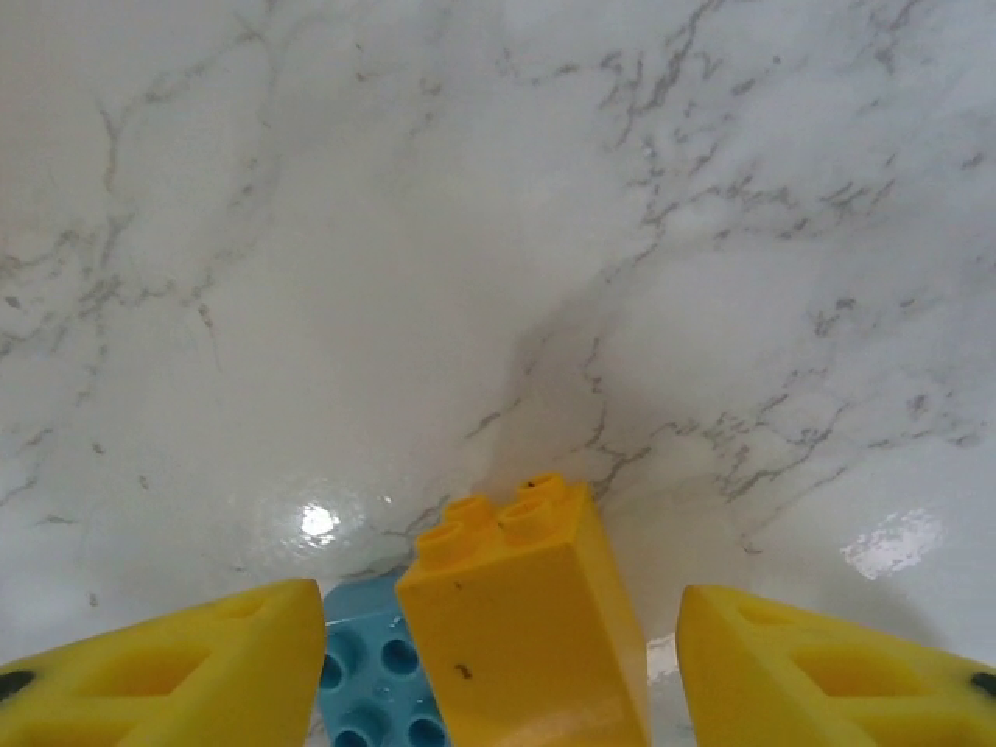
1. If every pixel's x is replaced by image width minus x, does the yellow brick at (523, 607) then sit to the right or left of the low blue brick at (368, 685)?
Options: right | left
left
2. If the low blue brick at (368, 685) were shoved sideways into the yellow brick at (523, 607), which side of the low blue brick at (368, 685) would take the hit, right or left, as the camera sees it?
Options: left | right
right
